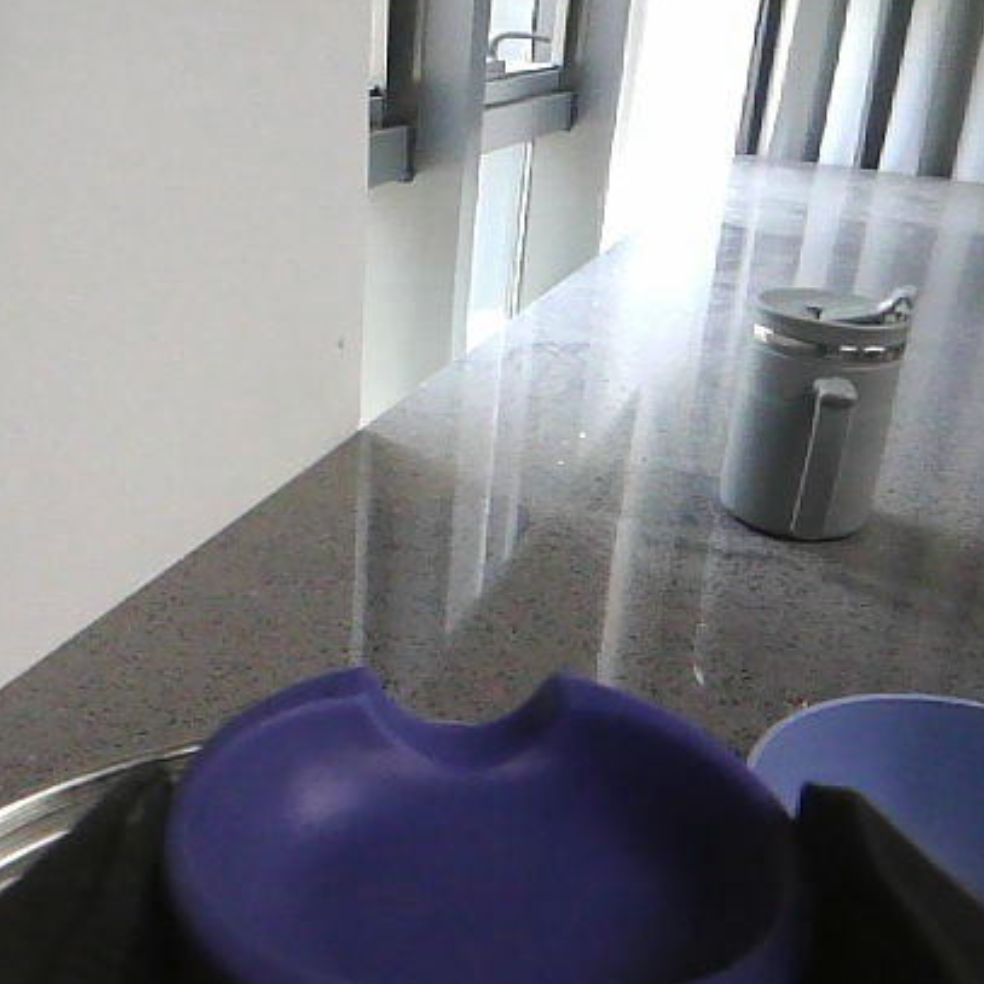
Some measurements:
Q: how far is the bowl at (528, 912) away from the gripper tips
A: 0.014m away.
